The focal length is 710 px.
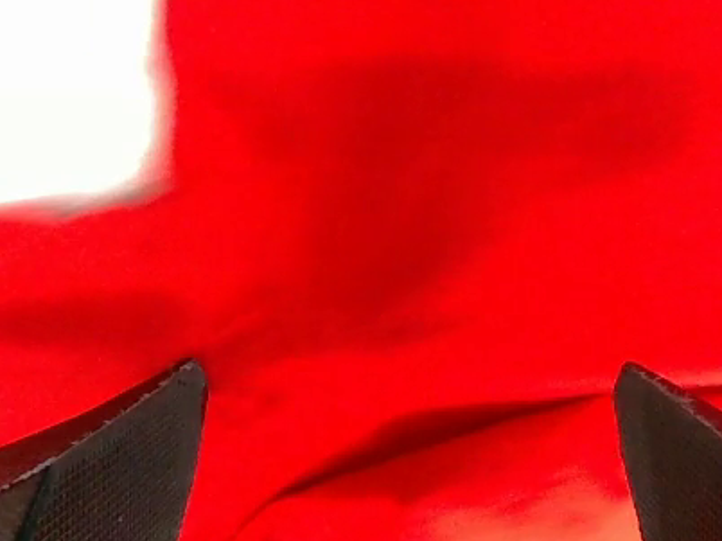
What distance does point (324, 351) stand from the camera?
5.93 inches

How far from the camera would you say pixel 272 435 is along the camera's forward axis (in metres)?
0.165

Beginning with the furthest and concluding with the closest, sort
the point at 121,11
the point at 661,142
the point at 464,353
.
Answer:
the point at 464,353 > the point at 661,142 > the point at 121,11

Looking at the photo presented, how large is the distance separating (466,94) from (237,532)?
0.411ft

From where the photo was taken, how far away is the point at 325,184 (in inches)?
5.04

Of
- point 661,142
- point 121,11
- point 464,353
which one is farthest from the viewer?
point 464,353

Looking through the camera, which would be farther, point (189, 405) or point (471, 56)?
point (189, 405)

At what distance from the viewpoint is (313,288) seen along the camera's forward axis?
5.53 inches

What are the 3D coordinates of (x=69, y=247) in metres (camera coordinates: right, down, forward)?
(-0.050, -0.004, 0.125)

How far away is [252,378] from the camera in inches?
6.02

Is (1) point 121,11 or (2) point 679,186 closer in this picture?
(1) point 121,11

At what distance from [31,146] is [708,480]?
0.114 m

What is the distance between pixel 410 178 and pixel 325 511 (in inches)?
3.60

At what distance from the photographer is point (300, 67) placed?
11.3cm

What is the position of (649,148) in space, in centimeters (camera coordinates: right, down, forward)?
(5.6, -2.4, 13.2)

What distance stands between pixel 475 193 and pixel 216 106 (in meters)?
0.049

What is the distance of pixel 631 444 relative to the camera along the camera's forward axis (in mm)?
134

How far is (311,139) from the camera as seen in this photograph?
0.402 ft

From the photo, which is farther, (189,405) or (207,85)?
(189,405)

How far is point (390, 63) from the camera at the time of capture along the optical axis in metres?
0.115

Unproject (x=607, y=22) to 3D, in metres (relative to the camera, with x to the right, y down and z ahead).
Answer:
(0.041, -0.041, 0.115)

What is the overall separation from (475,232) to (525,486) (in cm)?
7.5

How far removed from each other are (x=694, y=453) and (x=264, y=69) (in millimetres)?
89
